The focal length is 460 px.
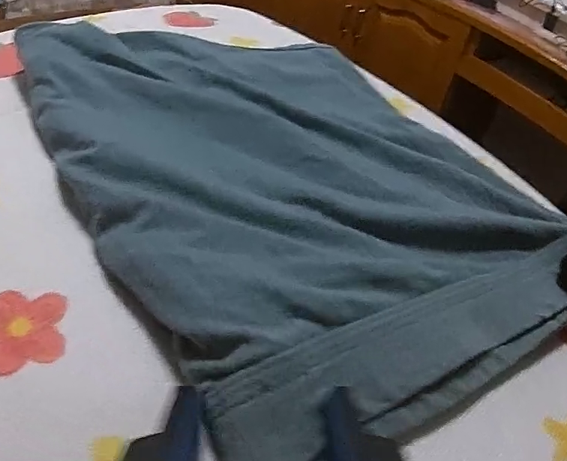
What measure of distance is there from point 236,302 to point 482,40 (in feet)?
4.16

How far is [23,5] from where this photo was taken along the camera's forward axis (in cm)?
153.5

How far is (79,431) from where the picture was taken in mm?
113

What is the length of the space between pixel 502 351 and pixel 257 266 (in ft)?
0.33

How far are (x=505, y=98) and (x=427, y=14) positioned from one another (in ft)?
1.09

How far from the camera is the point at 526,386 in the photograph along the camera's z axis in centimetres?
16.0

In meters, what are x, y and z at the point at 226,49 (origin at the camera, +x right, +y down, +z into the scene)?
(-0.038, -0.129, 0.311)

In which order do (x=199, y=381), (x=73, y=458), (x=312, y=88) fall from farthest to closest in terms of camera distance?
(x=312, y=88) → (x=199, y=381) → (x=73, y=458)

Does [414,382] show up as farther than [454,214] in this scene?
No

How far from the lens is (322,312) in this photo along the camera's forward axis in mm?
151

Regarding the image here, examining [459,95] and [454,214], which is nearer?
[454,214]

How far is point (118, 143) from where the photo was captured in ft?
0.64

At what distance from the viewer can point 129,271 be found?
15.3cm

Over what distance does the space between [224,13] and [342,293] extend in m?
0.36

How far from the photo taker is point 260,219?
181mm

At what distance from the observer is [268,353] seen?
0.13 metres

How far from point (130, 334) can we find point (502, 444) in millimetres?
133

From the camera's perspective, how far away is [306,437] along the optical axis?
0.384 feet

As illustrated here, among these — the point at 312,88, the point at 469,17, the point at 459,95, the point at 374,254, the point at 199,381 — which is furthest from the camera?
the point at 459,95

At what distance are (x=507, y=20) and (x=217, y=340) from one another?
1524mm

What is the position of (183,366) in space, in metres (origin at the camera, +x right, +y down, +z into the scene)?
(-0.030, 0.040, 0.132)

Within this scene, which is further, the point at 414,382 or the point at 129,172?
the point at 129,172

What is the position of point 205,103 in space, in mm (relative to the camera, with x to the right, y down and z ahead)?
(-40, -67, 238)
